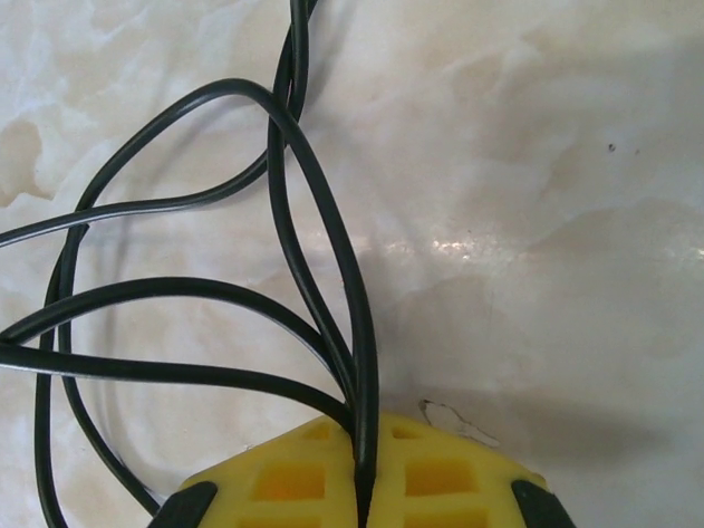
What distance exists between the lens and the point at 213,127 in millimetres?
108

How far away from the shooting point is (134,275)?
126 millimetres

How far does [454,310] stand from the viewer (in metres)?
0.086

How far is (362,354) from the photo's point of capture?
71 mm

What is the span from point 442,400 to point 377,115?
0.059m

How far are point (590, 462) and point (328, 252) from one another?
0.212ft

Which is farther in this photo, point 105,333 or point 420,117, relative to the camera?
point 105,333

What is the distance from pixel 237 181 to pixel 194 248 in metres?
0.023

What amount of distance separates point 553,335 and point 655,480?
29 millimetres

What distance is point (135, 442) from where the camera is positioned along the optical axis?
13.2cm

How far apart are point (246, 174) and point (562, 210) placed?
2.67 inches

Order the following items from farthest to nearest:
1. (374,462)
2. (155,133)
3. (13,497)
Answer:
(13,497) → (155,133) → (374,462)

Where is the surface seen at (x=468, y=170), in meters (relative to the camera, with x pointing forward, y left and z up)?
(0.083, -0.022, 0.018)

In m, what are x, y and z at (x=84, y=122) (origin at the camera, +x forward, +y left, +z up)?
(0.129, 0.079, 0.042)

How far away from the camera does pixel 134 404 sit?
13.0cm

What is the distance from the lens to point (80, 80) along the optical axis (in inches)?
5.05

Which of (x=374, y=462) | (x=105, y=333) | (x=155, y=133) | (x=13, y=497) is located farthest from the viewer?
(x=13, y=497)

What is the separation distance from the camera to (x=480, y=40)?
0.080 metres

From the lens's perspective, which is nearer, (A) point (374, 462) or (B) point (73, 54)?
(A) point (374, 462)

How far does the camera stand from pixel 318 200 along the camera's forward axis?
0.255 ft

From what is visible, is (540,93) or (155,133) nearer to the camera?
(540,93)

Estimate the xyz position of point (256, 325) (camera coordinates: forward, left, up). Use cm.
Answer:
(10.8, 2.4, -1.5)

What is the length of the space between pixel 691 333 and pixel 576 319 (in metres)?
0.017
